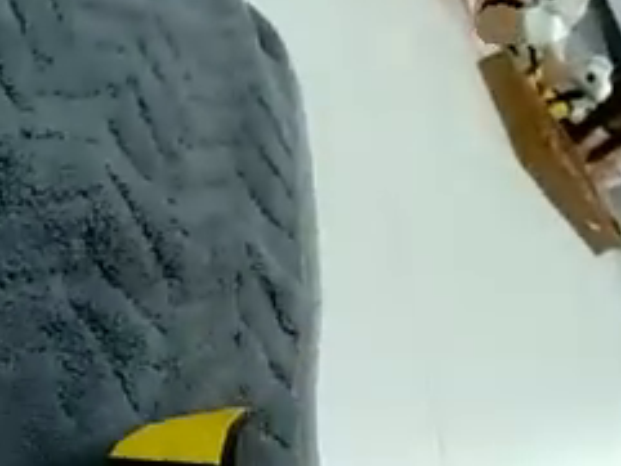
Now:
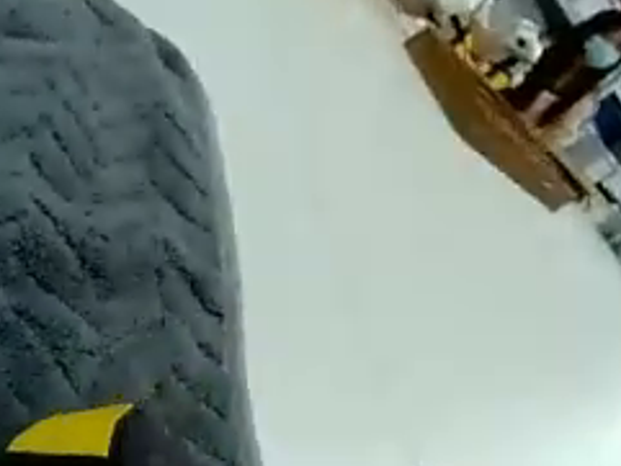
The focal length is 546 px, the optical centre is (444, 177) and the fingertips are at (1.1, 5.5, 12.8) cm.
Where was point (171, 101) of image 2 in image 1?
[265, 85]
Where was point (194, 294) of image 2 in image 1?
[272, 308]
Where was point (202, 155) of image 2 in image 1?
[291, 151]
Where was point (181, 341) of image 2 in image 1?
[254, 359]
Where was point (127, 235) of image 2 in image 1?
[210, 232]
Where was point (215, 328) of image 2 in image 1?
[289, 347]
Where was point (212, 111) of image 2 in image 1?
[303, 105]
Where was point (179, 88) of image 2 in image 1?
[273, 72]
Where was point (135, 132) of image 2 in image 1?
[225, 114]
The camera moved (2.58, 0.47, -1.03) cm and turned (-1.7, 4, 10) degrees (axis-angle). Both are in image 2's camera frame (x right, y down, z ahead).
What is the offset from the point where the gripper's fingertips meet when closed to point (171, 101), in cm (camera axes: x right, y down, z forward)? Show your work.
Match in image 1: (265, 85)
Lens distortion: too large to triangulate
Depth by eye ≈ 21.1 cm
Right of the camera ≈ -11.7 cm
Down from the camera ≈ -3.3 cm
Offset = (right, down, depth) − fingertips = (-11.7, -3.3, 21.1) − (1.1, 5.5, 12.8) = (-12.8, -8.8, 8.3) cm
Between the fingers? no
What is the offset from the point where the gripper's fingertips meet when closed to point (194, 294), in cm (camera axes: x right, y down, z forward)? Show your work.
Match in image 1: (272, 308)
Lens distortion: too large to triangulate
Depth by eye ≈ 15.6 cm
Right of the camera ≈ -7.8 cm
Down from the camera ≈ 3.7 cm
Offset = (right, down, depth) − fingertips = (-7.8, 3.7, 15.6) − (1.1, 5.5, 12.8) = (-8.9, -1.8, 2.8) cm
Between the fingers? no
